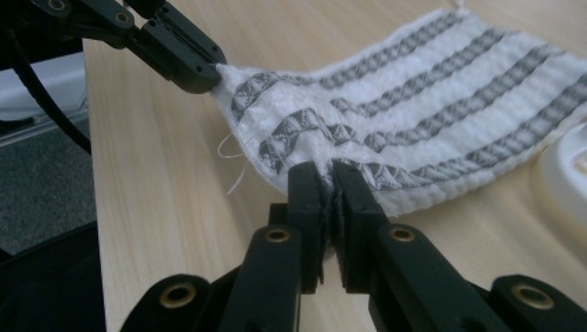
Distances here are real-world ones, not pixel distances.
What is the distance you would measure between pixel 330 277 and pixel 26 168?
4.031 feet

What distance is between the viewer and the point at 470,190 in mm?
162

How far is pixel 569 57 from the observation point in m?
0.20

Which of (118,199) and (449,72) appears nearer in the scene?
(118,199)

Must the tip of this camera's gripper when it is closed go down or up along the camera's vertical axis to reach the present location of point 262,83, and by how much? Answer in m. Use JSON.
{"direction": "up", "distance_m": 0.043}

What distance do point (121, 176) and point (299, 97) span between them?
12.7 centimetres

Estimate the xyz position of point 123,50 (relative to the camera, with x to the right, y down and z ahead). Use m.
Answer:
(-0.137, -0.095, 0.242)

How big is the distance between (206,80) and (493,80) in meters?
0.19

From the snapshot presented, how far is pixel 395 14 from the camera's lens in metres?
0.26

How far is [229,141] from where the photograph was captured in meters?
0.19

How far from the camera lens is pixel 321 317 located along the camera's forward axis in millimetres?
135

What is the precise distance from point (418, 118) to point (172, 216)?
0.16 meters

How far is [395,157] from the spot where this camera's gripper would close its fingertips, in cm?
7.6

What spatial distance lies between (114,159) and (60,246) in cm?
20.7

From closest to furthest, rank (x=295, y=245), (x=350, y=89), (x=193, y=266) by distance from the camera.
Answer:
(x=295, y=245) → (x=193, y=266) → (x=350, y=89)

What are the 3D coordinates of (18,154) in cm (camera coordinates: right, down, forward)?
(-93.0, -4.4, 101.4)

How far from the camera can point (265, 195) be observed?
16.8 cm

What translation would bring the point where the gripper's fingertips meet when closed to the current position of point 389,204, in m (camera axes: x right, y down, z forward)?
(0.032, 0.007, 0.013)

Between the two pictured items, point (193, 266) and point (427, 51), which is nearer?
point (193, 266)

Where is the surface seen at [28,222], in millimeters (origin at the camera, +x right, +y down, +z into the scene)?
(-780, 163, 881)

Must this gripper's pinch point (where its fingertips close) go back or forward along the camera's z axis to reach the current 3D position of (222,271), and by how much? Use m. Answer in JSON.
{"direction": "forward", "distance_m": 0.035}

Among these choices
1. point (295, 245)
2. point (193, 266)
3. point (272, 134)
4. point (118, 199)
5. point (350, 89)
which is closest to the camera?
point (295, 245)

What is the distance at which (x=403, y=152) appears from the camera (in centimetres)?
17.2

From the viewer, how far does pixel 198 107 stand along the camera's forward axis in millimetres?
206

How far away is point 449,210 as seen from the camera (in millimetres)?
160

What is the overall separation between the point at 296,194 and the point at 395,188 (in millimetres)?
57
